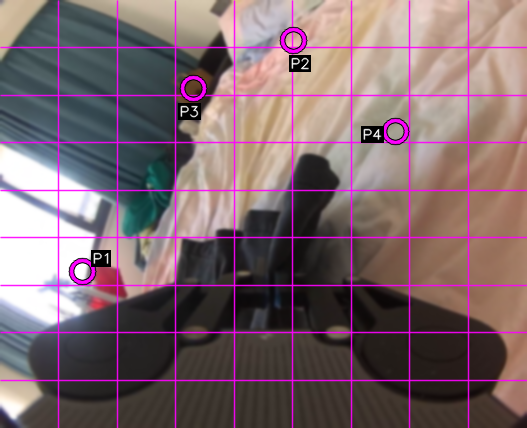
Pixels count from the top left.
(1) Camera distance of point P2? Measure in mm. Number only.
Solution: 471
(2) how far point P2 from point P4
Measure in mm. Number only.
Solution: 421
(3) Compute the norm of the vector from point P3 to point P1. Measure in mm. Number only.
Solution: 1650
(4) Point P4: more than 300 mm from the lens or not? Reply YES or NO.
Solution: NO
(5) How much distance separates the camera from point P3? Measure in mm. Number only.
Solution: 1436
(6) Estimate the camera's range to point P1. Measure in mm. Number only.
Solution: 1510
